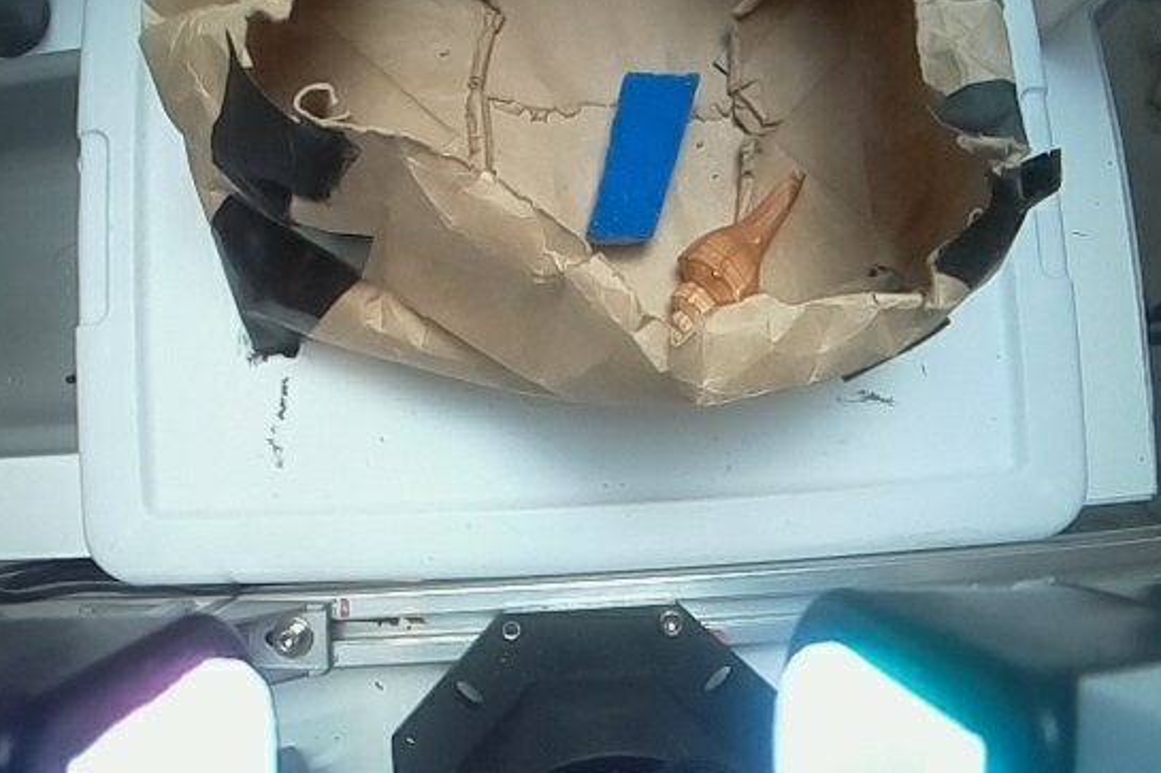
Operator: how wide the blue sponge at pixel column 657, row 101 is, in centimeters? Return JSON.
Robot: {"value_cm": 2.6}
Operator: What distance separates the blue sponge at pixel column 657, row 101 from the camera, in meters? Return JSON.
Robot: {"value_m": 0.276}
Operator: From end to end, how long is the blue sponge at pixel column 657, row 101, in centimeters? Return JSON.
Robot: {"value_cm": 7.0}
